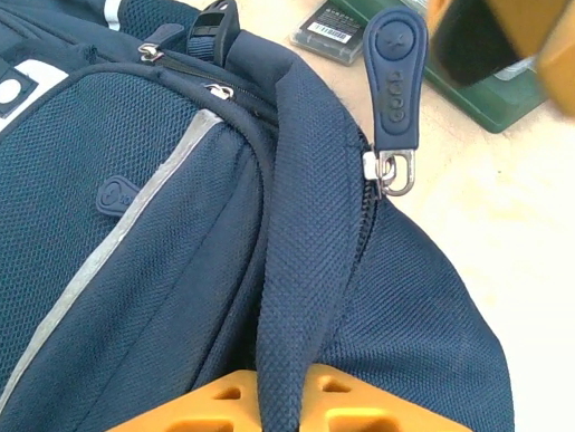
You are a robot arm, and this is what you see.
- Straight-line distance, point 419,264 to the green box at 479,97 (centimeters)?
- A straight line from point 419,264 to the green box at 479,97 would be 21.9 centimeters long.
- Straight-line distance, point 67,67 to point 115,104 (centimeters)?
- A straight line from point 67,67 to point 115,104 would be 8.2 centimeters long.
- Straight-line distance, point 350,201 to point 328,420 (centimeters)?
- A straight line from point 350,201 to point 328,420 would be 4.1 centimeters long.
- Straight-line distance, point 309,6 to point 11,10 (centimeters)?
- A straight line from point 309,6 to point 11,10 would be 22.9 centimeters long.
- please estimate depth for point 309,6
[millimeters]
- Relative to the camera, point 309,6 sits at a depth of 379 millimeters.
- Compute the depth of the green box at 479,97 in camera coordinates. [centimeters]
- The green box at 479,97 is at a depth of 29.3 centimeters.
